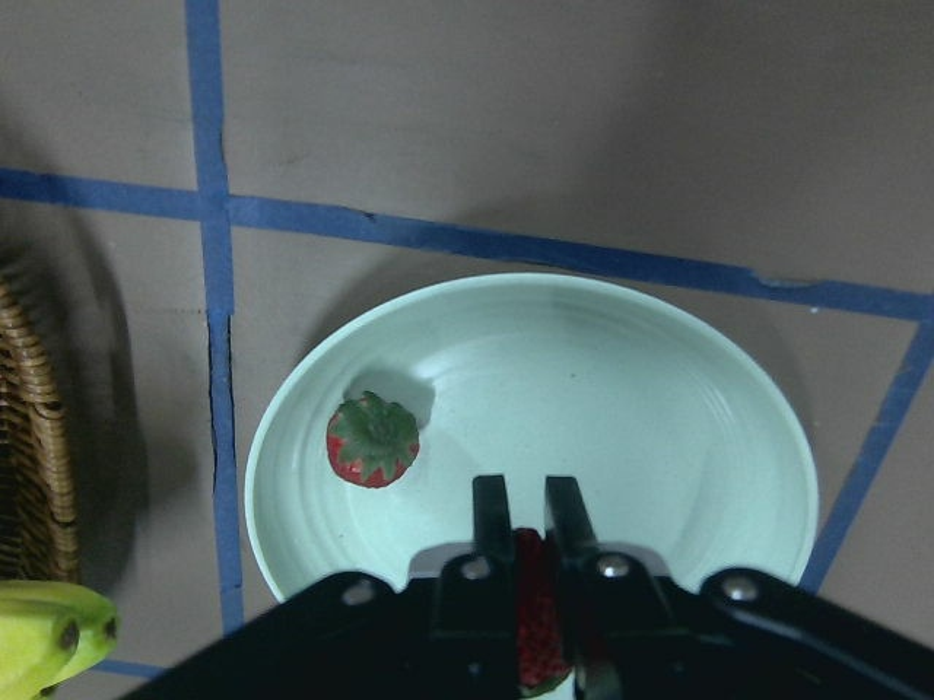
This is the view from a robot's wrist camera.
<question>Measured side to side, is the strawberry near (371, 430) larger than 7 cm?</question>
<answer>No</answer>
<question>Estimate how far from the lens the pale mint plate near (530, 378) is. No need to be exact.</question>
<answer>Roughly 23 cm</answer>
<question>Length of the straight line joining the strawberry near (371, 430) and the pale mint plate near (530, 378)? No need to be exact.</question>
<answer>Roughly 6 cm</answer>
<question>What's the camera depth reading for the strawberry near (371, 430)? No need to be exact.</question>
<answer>Roughly 22 cm</answer>
